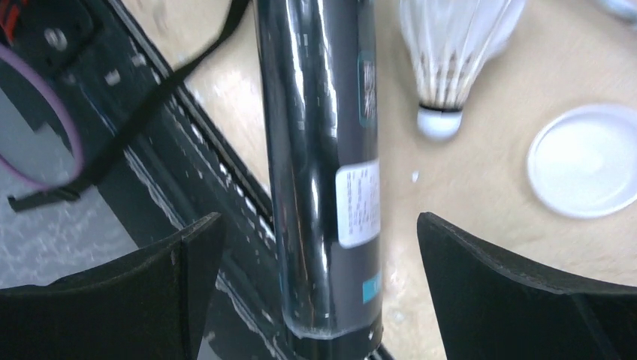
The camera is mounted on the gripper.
lateral offset of the tube at <315, 112> from the gripper fingers? A rough figure will do.
Answer: It's 3 millimetres to the left.
Tell me how much farther the gripper must advance to line up with the tube at <315, 112>. A rough figure will do.
Answer: Approx. 46 millimetres.
